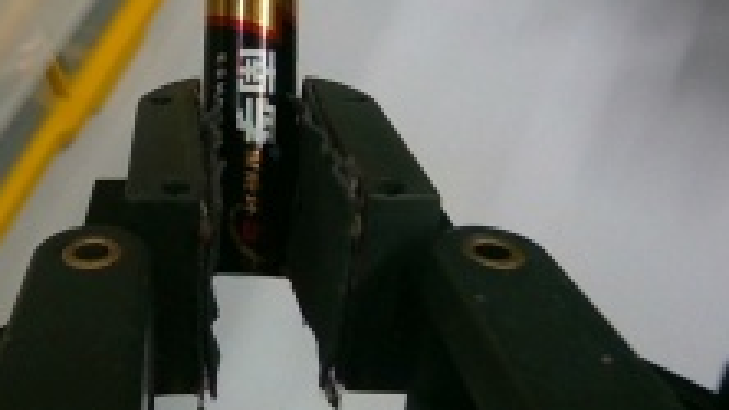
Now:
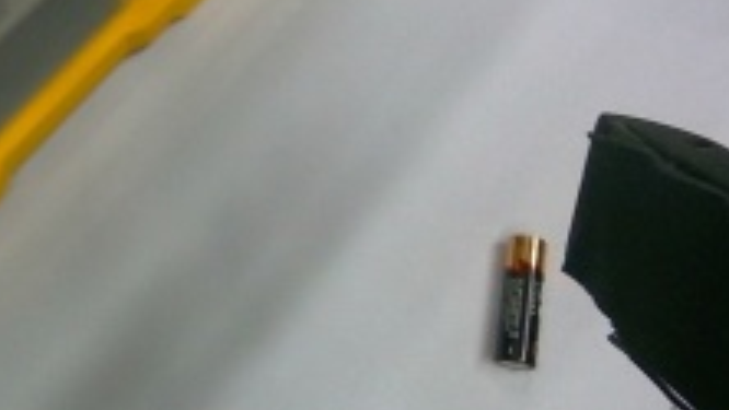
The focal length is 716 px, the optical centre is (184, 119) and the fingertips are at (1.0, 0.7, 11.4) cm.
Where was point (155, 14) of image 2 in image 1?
[79, 114]
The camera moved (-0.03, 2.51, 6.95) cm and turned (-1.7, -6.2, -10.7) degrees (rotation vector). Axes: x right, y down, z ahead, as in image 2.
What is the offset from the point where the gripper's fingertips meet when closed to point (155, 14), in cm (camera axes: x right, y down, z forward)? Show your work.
In image 1: (79, 114)
Lens distortion: small
With the camera's turn undone = (79, 114) rotated by (1.7, 6.2, 10.7) degrees = (161, 81)
Parallax in y = 81 - 14 = 67 px
Pixels from centre = 81 - 119 = -38 px
Depth = (focal length · move down - pixels from centre · move ahead) / parallax = (716 · 2.51 - (-38) · 6.95) / 67 = (1797.16 - (-264.1)) / 67 = 2061.26 / 67 = 30.8 cm
Right of the camera = (x - centre x) · depth / focal length = (155 - 184) · 30.8 / 716 = -1.2 cm
Down from the camera = (y - centre y) · depth / focal length = (14 - 119) · 30.8 / 716 = -4.5 cm
Offset = (right, down, depth) - fingertips = (-1.2, -4.5, 30.8) - (1.0, 0.7, 11.4) = (-2.2, -5.2, 19.4) cm
Is that point where the fingertips would close? no
